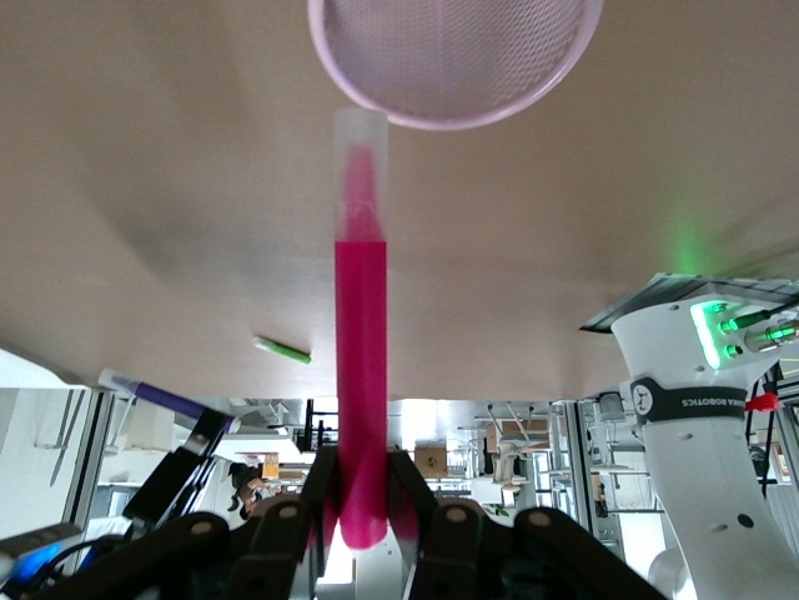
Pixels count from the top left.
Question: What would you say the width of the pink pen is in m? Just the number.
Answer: 0.015

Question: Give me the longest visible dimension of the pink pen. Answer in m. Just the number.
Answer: 0.133

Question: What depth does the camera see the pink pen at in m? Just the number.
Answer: 0.141

